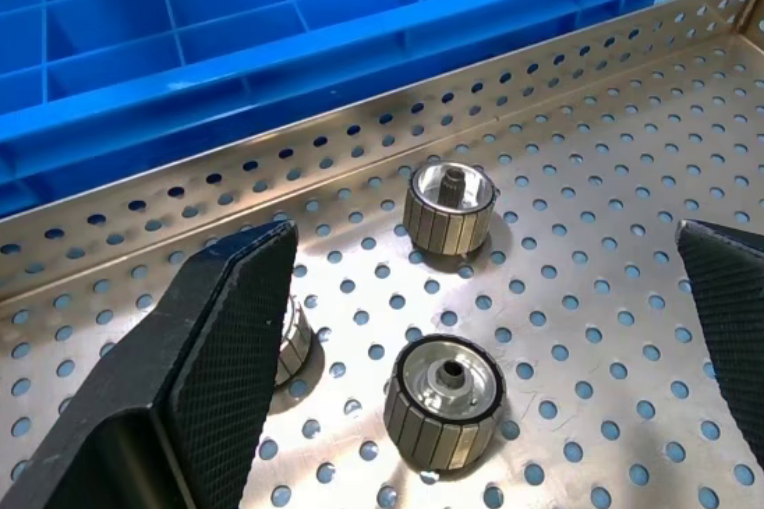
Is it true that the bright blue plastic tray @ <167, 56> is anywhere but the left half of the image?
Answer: no
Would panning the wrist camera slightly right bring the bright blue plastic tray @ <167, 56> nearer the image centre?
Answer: no
